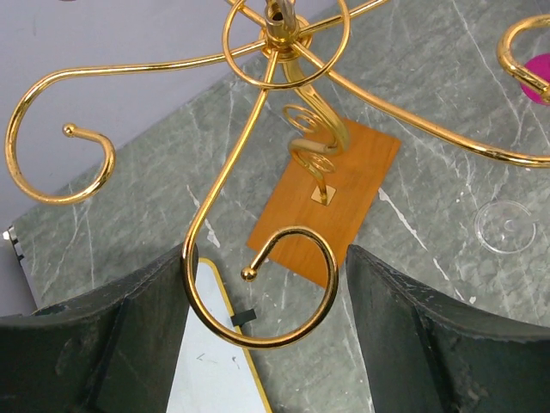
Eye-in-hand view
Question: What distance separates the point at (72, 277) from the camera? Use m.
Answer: Approximately 0.494 meters.

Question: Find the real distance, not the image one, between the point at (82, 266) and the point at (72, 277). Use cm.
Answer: Best guess: 2.3 centimeters.

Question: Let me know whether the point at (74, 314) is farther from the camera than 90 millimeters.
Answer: no

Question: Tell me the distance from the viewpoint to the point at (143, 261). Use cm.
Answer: Somewhere near 47.9 centimeters.

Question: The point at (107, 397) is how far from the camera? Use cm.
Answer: I'd estimate 7.8 centimeters.

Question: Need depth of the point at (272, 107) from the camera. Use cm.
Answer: Somewhere near 49.2 centimeters.

